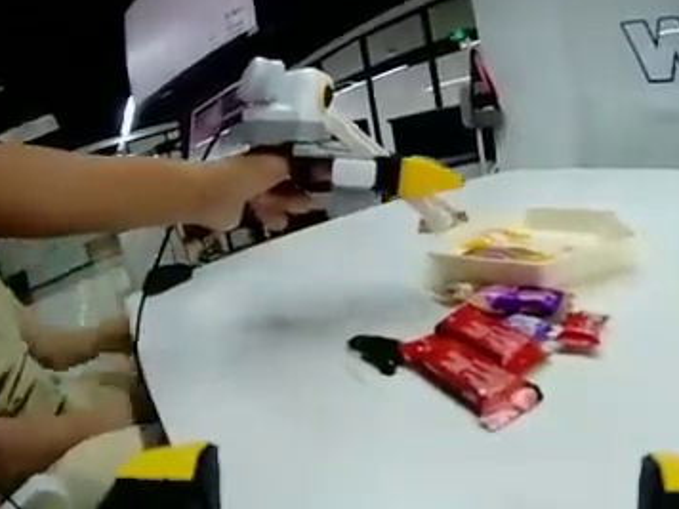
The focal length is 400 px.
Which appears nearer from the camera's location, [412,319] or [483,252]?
[412,319]

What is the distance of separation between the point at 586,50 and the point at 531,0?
53.4 centimetres

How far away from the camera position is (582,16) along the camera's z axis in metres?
1.94

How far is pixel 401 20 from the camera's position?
3628 millimetres

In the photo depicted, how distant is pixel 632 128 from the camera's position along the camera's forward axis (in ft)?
6.46

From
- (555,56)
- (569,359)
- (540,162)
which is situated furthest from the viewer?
(540,162)

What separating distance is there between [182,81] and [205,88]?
79 millimetres

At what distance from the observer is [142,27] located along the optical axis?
91.2 centimetres

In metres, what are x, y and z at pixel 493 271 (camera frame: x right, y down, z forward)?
(0.125, 0.014, 0.309)

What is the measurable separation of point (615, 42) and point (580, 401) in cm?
273.9

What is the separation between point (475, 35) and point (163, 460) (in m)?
3.81

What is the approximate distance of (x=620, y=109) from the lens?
6.516ft

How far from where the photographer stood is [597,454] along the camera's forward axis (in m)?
0.13

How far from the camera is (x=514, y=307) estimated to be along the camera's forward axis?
0.863 ft

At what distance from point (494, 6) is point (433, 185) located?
9.426 ft

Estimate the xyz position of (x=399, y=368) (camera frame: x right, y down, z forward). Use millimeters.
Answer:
(37, 74, 249)

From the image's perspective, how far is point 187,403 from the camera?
0.866ft

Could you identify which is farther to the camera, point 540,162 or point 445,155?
point 445,155

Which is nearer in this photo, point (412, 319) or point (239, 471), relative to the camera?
point (239, 471)

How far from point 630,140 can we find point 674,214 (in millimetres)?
2195

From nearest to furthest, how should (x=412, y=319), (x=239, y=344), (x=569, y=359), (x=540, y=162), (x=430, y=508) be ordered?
(x=430, y=508), (x=569, y=359), (x=412, y=319), (x=239, y=344), (x=540, y=162)

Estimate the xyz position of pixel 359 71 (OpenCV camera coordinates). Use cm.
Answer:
(15.1, -209.6, 426.1)

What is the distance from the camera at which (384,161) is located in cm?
29.3
